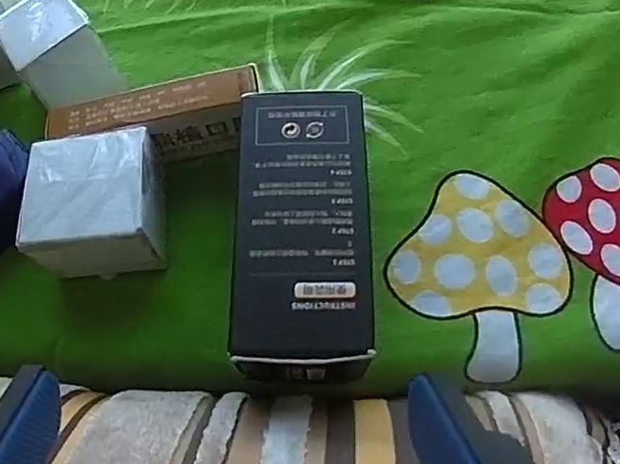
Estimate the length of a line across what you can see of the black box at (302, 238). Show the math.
Physical span ≈ 3.7 cm
Opposite edges: (235, 238), (370, 238)
Apparent span = 370 - 235 = 135 px
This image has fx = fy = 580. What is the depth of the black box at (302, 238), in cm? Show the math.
Distance = focal length × physical span / apparent span = 580 × 3.7 / 135 = 15.9 cm
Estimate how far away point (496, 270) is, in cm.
18.1
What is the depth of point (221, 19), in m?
0.250
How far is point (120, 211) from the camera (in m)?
0.179
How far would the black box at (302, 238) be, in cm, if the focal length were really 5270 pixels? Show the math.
Distance = focal length × physical span / apparent span = 5270 × 3.7 / 135 = 144.4 cm
